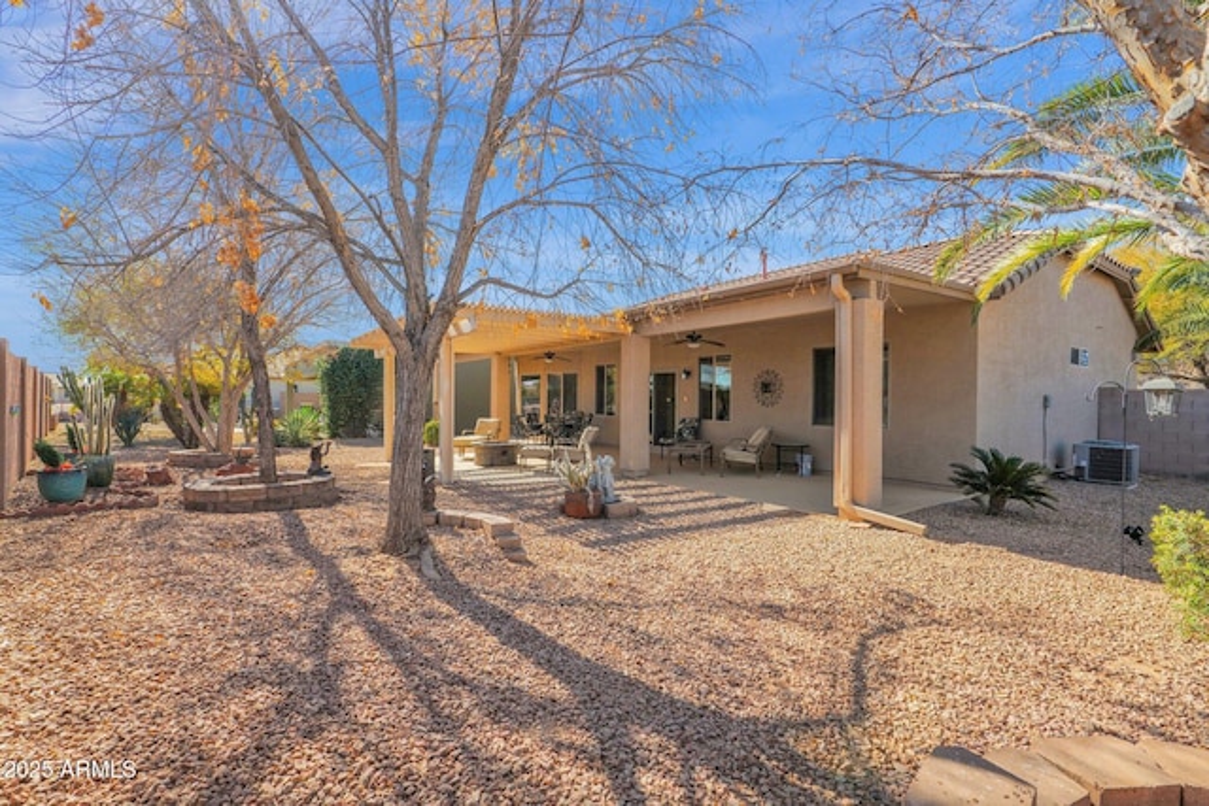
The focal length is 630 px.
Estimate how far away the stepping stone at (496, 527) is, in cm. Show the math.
Edge pixels: (483, 526), (515, 526)
True size ≈ 32.4 cm
Apparent size = 515 - 483 = 32 px
Distance = focal length * true size / apparent size = 630 * 32.4 / 32 = 637.9 cm
